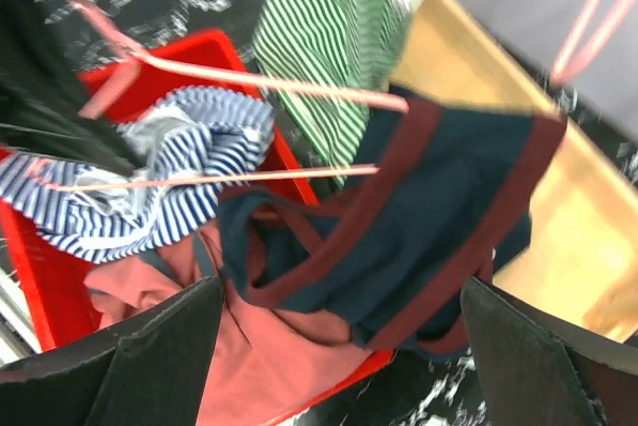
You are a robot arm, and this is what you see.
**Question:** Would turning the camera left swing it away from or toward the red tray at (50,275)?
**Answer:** toward

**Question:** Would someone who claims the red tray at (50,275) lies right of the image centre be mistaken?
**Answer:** yes

